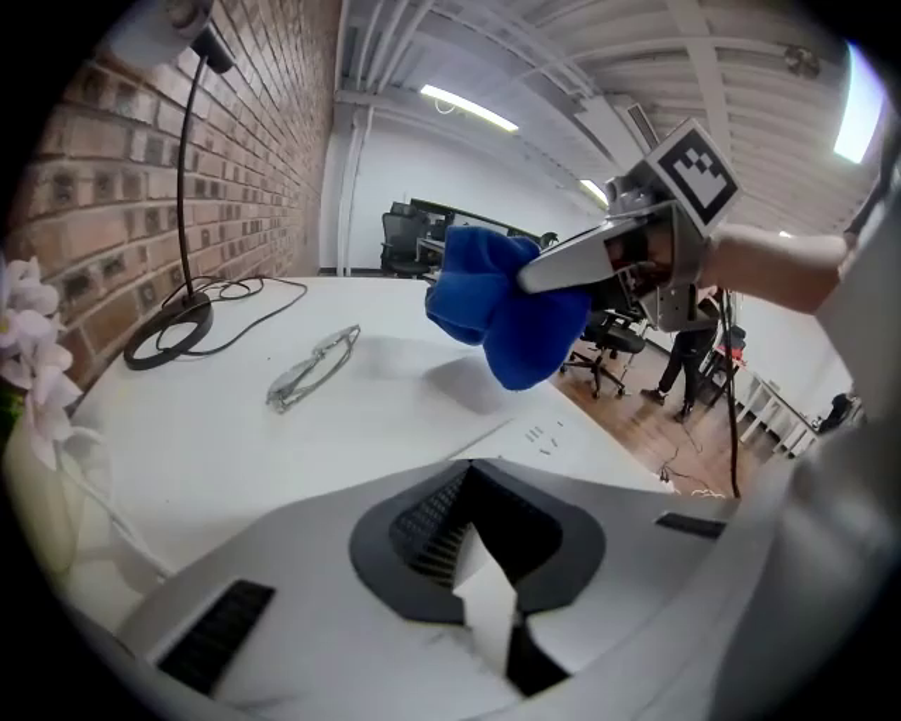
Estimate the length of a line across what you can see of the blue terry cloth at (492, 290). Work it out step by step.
Physical size ~ 13.0 cm
Edges: (445, 246), (565, 357)
Size in the image = sqrt((565 - 445)**2 + (357 - 246)**2) = 163 px
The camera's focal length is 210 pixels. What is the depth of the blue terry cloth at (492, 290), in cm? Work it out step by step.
Distance from the camera = focal length * physical size / size in the image = 210 * 13.0 / 163 = 16.7 cm
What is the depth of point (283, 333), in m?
0.23
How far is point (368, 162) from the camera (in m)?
2.30
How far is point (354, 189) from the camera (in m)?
2.39
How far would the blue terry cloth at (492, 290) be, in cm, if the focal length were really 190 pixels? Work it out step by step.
Distance from the camera = focal length * physical size / size in the image = 190 * 13.0 / 163 = 15.2 cm
